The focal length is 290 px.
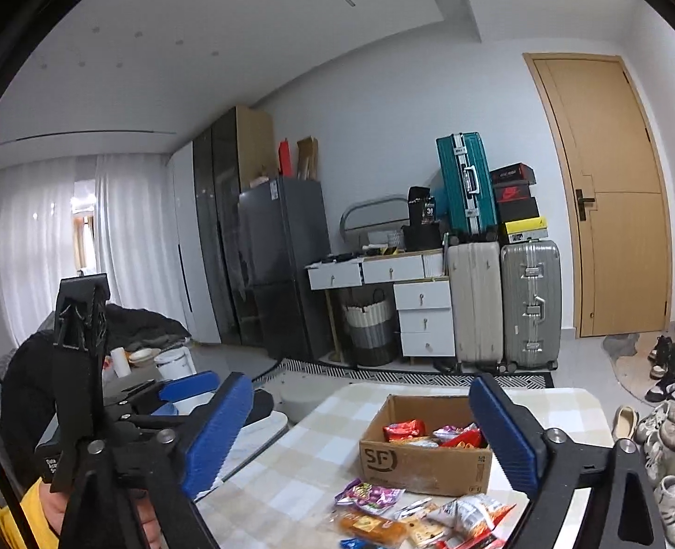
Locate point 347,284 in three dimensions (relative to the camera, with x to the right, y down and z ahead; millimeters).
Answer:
(73, 69, 1981)

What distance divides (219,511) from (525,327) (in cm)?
165.8

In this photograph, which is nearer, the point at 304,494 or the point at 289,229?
the point at 304,494

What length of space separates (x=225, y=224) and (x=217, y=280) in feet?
2.056

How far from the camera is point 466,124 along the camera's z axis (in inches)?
71.35

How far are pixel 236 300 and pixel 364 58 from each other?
2686 mm

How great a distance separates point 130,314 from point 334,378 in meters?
1.538

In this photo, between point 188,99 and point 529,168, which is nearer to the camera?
point 529,168

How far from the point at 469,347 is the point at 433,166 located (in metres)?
1.365

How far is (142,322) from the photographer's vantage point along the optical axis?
5.254 ft

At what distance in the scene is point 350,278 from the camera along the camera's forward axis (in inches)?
77.27

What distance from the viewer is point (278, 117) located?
2735 millimetres

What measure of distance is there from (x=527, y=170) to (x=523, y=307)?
0.896 metres

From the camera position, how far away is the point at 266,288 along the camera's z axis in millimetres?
2415

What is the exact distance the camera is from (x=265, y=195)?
227.4cm

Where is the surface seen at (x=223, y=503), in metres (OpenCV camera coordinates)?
(-0.223, 0.407, 0.367)

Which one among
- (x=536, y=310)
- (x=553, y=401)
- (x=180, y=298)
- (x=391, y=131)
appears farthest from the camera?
(x=180, y=298)

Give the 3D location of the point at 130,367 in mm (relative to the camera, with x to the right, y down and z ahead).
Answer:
(-1059, 430, 1108)

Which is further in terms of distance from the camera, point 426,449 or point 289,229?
point 289,229

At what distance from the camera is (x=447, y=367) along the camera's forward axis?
1688 mm

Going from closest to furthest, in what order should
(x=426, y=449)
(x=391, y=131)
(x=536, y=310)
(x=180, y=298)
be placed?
(x=426, y=449)
(x=536, y=310)
(x=391, y=131)
(x=180, y=298)

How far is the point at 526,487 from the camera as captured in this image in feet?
0.177

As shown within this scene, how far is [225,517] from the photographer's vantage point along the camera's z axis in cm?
33.0
